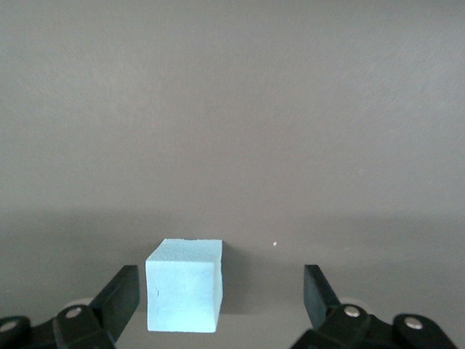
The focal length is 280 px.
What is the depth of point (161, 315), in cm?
23.4
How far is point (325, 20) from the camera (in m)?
0.264
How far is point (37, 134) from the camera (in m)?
0.279
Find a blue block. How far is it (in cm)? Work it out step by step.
Position in the image: (184, 285)
Edges: (184, 239), (184, 331)
Span in pixels = 331 − 239 = 92 px
Real span ≈ 8.1 cm
Depth = focal length × real span / span in pixels = 280 × 8.1 / 92 = 24.7 cm
